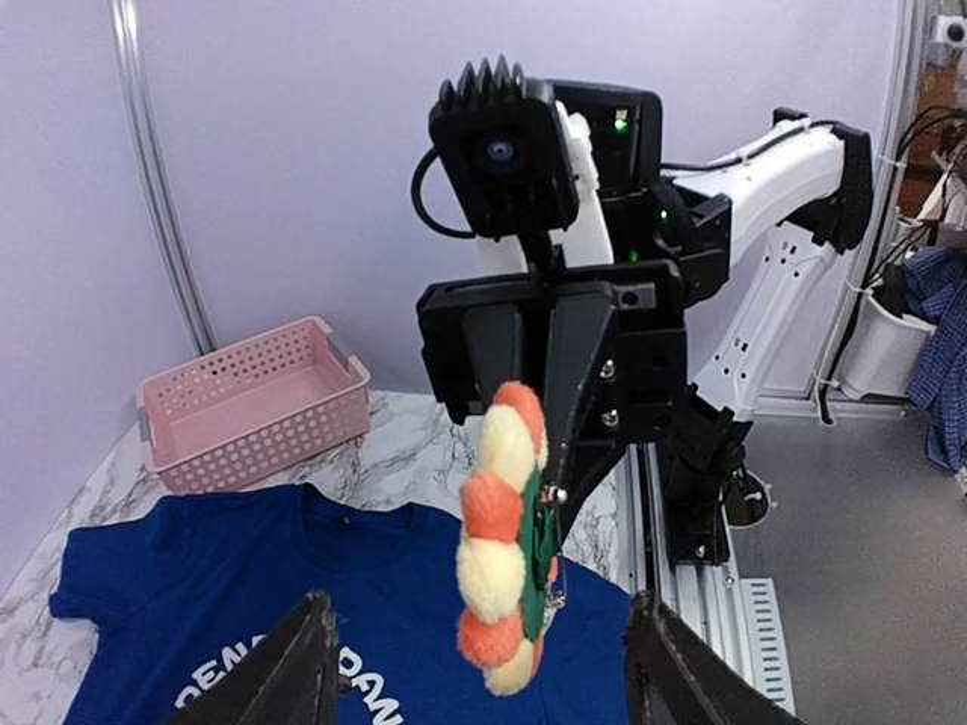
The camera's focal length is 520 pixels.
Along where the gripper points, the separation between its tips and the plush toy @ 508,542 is 5 mm.
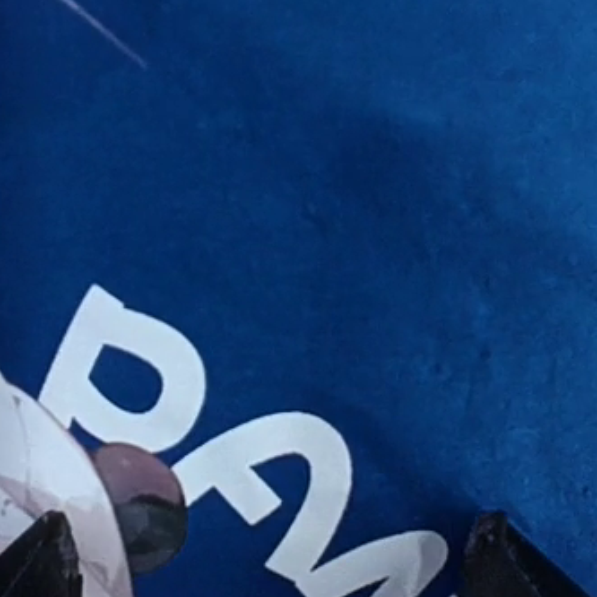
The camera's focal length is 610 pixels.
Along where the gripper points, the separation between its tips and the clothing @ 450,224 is 31 mm.
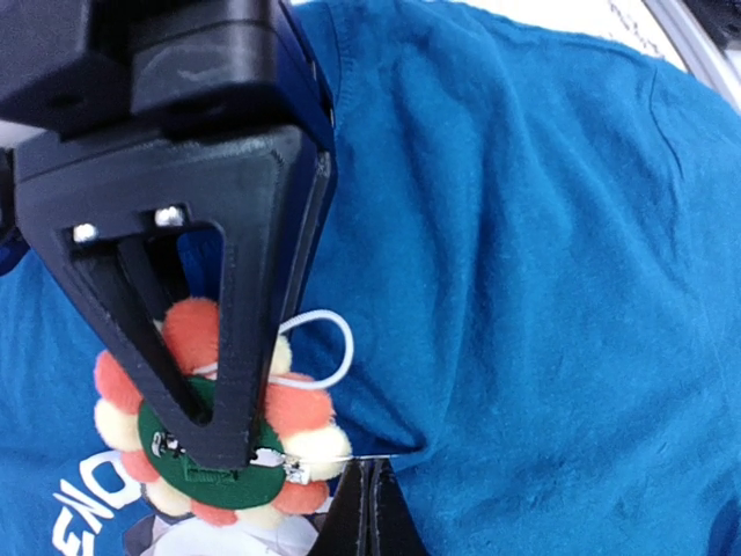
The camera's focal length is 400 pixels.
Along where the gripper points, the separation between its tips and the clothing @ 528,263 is 39 mm.
